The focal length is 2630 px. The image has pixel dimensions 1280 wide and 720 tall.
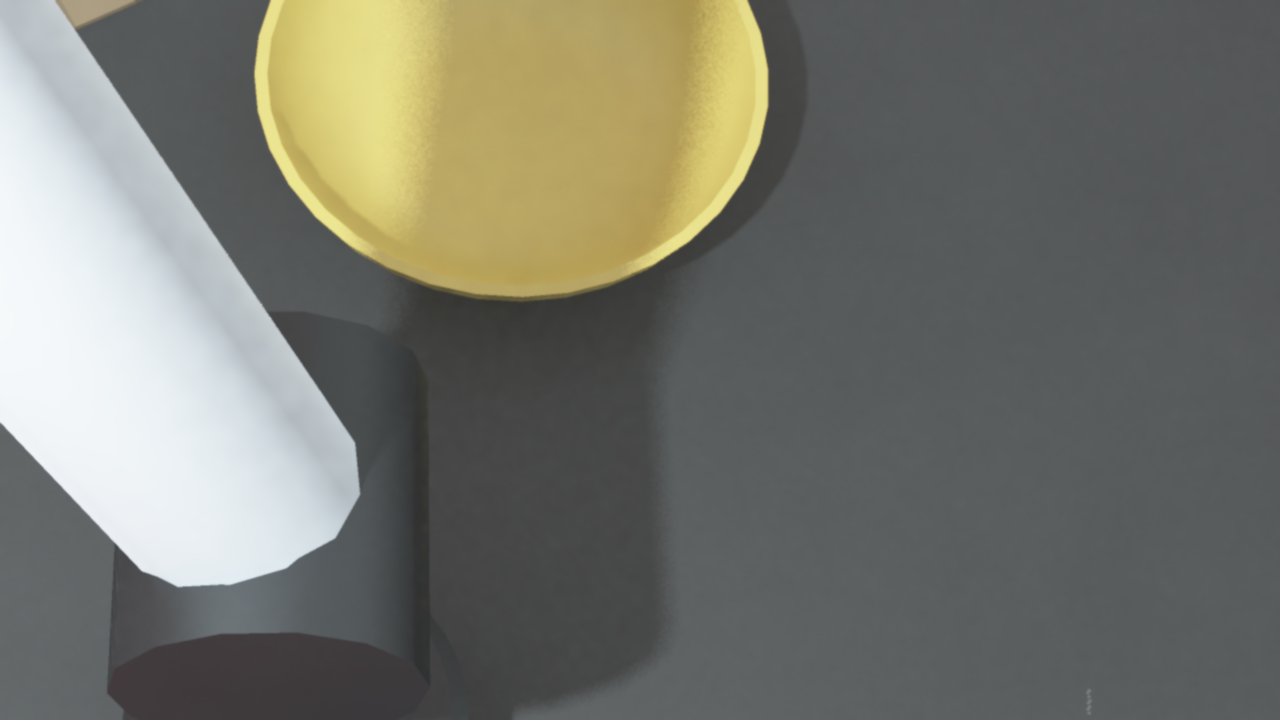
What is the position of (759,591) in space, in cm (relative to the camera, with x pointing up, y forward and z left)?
(-5.5, 62.7, -2.9)

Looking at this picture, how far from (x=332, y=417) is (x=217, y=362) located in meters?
0.06

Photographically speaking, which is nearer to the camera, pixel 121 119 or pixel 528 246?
pixel 121 119

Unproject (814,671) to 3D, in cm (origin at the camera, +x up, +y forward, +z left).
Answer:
(-7.3, 61.9, -4.1)

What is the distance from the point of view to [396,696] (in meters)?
0.47

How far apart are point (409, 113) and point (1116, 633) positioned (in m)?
0.22

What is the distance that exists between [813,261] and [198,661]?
0.26 meters

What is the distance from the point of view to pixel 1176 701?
62.2 cm

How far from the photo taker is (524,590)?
2.044 ft

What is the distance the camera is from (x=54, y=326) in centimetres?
36.7

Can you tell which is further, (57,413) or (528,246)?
(528,246)

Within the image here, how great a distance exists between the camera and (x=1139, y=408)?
0.66 metres

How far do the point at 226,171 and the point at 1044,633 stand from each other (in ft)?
0.77

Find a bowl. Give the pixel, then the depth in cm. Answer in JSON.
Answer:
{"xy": [513, 132], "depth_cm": 67.6}

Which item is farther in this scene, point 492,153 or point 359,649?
point 492,153

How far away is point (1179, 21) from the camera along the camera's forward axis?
28.06 inches

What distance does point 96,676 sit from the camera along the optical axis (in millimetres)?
605

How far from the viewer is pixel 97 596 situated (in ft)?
2.02
